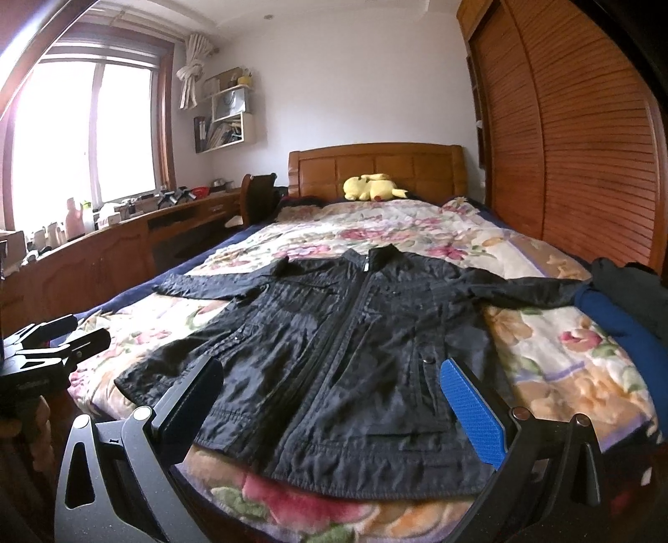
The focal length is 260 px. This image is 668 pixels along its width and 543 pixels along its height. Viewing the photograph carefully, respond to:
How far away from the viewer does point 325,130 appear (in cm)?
181.1

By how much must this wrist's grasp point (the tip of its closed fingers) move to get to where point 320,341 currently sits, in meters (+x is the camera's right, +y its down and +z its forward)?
(-0.015, 0.043, 0.211)

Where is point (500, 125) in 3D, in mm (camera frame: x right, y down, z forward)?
(1001, -924, 1047)

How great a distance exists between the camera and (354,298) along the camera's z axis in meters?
0.46

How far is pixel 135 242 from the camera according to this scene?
102.1 cm

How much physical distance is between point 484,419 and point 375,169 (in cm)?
194.2

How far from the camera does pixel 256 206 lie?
143.9cm

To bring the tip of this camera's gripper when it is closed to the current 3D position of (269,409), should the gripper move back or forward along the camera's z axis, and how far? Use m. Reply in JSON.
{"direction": "forward", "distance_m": 0.092}

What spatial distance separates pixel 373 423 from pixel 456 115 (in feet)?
7.18

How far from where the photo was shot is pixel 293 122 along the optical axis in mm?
1827

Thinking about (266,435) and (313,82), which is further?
(313,82)

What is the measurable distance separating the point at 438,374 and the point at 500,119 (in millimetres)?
1581

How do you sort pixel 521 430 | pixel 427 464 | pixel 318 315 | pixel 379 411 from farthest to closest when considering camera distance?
pixel 318 315
pixel 379 411
pixel 427 464
pixel 521 430

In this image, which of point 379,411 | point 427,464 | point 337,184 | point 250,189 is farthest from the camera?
point 337,184

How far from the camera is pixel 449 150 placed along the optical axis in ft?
5.33

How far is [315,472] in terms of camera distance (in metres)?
0.16

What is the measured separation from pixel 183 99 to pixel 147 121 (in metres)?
0.34

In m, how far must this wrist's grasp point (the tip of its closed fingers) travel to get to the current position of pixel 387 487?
0.13

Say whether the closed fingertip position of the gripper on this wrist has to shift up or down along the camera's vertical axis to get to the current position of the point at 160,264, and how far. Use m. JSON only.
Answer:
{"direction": "up", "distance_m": 0.144}

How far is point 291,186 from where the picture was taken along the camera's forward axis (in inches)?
75.94

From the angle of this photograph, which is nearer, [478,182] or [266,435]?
[266,435]

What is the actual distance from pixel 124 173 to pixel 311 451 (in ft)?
6.73

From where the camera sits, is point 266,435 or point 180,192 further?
point 180,192

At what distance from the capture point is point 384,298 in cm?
44.9

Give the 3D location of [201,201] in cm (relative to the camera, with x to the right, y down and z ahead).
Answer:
(-87.9, -54.9, 152.7)

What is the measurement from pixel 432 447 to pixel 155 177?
2.23 metres

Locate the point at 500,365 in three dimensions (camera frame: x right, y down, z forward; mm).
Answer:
(196, 95, 236)
